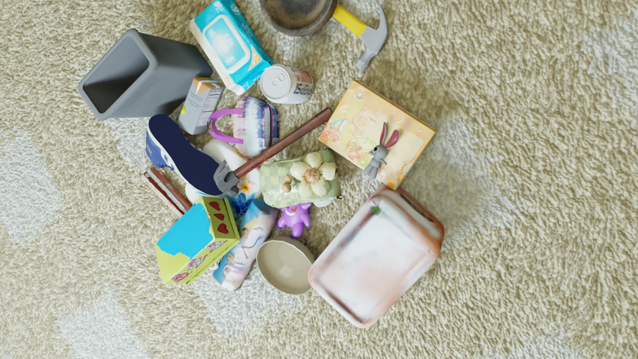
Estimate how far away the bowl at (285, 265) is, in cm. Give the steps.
Edges: (256, 259), (315, 259)
Physical span ≈ 13.5 cm
Span in the image = 315 - 256 = 59 px
Focal length ≈ 460 px
Depth = focal length · physical span / span in the image = 460 · 13.5 / 59 = 105.3 cm
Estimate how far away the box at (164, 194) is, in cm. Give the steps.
Edges: (146, 170), (185, 212)
Physical span ≈ 14.4 cm
Span in the image = √((185 - 146)² + (212 - 170)²) = 57 px
Depth = focal length · physical span / span in the image = 460 · 14.4 / 57 = 116.2 cm
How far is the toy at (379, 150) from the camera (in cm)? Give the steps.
Edges: (395, 129), (370, 178)
Physical span ≈ 10.7 cm
Span in the image = √((395 - 370)² + (178 - 129)²) = 55 px
Depth = focal length · physical span / span in the image = 460 · 10.7 / 55 = 89.5 cm
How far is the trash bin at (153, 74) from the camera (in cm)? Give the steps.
Edges: (99, 119), (180, 42)
Physical span ≈ 24.9 cm
Span in the image = √((180 - 99)² + (119 - 42)²) = 112 px
Depth = focal length · physical span / span in the image = 460 · 24.9 / 112 = 102.3 cm
